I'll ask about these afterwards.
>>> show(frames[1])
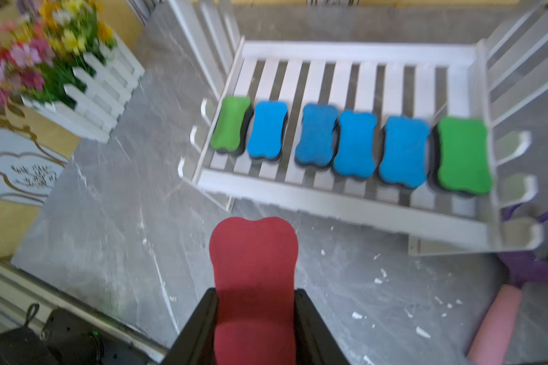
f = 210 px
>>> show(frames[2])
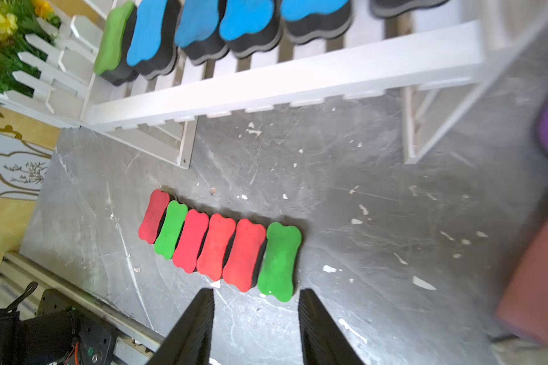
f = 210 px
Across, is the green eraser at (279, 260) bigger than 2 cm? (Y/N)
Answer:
Y.
